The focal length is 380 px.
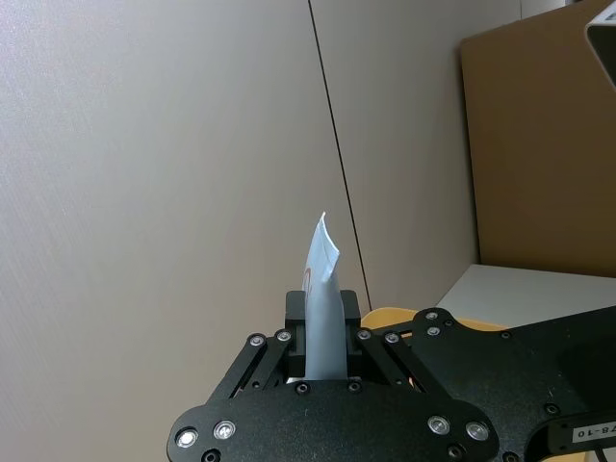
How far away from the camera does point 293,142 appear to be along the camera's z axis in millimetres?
470

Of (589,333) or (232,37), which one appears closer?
(589,333)

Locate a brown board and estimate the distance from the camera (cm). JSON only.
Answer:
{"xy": [539, 155], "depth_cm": 76.3}

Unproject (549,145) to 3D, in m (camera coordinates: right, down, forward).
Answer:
(0.480, -0.173, 0.745)

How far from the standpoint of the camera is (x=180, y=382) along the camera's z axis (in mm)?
378

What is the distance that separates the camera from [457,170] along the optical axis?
83.6 centimetres

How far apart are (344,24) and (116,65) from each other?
0.334 metres

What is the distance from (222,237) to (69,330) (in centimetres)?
16.2

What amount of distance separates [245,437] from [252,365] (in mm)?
37

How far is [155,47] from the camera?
1.108 feet

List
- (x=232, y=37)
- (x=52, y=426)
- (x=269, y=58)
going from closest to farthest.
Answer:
(x=52, y=426) → (x=232, y=37) → (x=269, y=58)

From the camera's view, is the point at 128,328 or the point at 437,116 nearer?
the point at 128,328

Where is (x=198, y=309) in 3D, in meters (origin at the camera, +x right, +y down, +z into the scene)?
(-0.111, 0.079, 0.388)

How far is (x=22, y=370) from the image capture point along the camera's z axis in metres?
0.282

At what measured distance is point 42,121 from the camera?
0.281 meters

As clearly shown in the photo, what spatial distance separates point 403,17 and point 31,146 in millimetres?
594

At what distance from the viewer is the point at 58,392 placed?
0.300 meters

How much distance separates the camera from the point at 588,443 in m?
0.137
